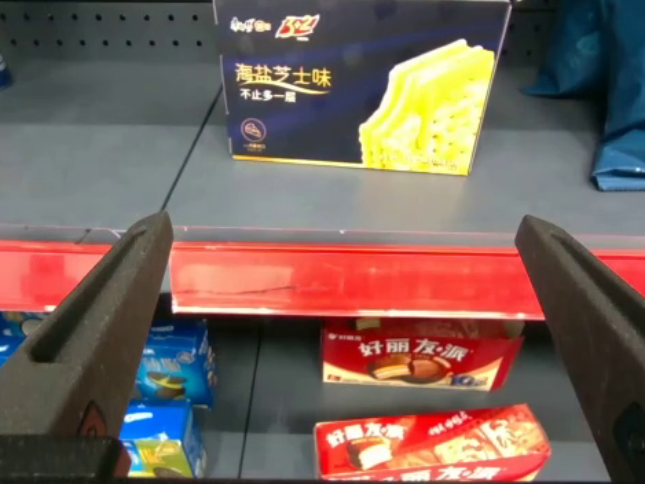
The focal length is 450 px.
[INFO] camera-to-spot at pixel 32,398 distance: 67 millimeters
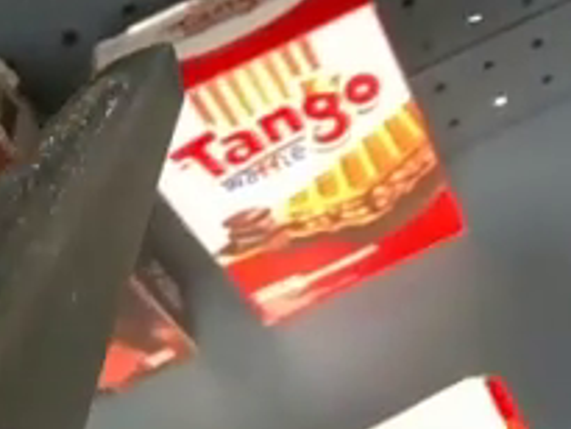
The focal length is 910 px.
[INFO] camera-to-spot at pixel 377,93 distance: 337 millimeters
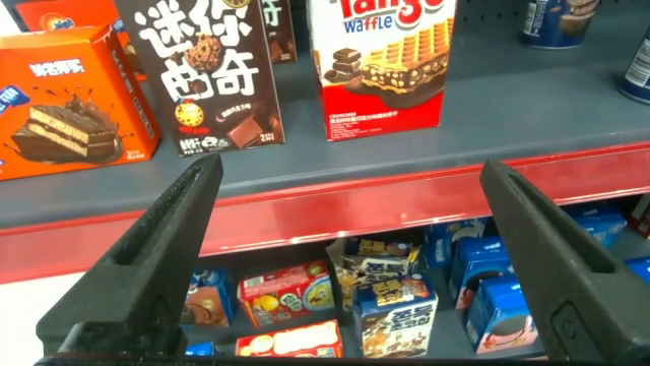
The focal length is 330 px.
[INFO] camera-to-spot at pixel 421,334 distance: 487 millimeters
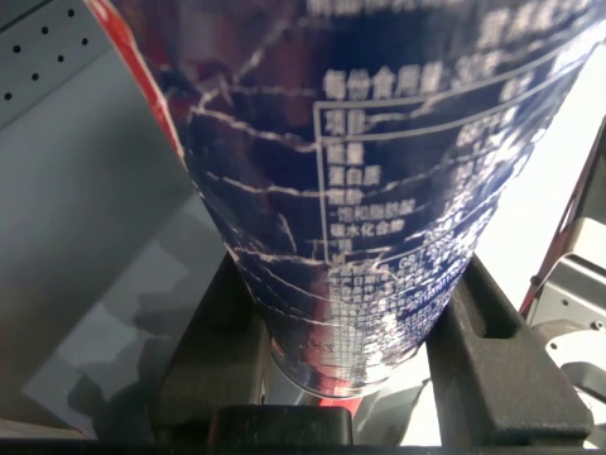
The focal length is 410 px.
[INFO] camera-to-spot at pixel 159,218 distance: 274 millimeters
